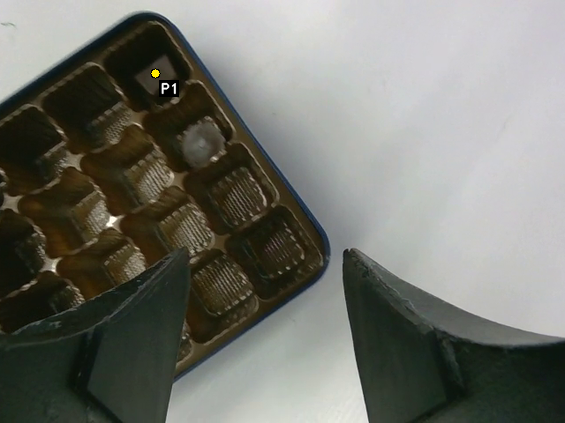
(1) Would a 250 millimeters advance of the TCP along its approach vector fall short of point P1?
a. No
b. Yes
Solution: a.
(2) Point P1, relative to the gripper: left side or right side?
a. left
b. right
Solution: a.
